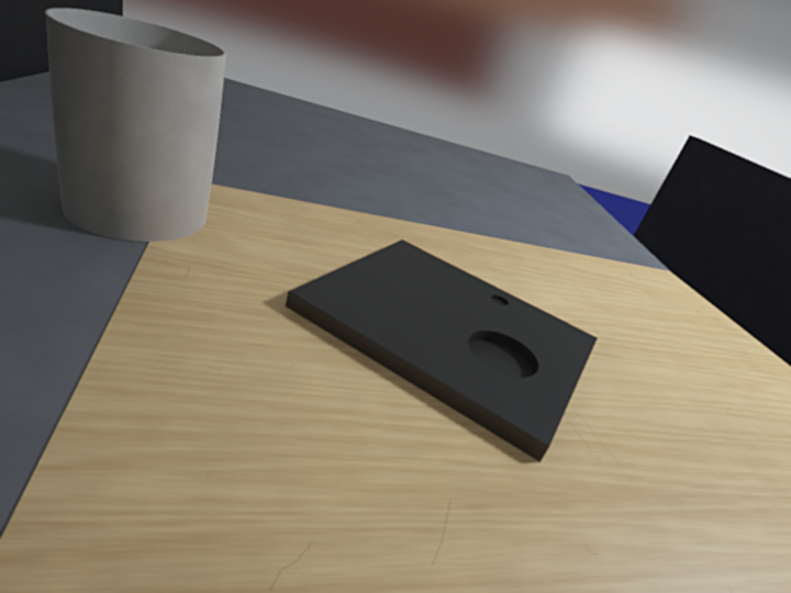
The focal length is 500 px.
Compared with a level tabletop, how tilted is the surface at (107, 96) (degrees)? approximately 90 degrees
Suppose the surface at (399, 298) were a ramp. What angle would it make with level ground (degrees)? approximately 0 degrees
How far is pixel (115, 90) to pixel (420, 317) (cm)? approximately 23 centimetres
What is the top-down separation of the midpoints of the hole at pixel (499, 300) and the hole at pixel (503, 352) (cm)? approximately 7 centimetres
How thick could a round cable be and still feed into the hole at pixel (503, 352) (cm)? approximately 5 centimetres
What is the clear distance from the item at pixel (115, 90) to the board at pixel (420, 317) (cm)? approximately 10 centimetres
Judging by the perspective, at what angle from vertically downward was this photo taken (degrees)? approximately 61 degrees
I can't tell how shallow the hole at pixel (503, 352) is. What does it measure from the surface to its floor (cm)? approximately 1 centimetre
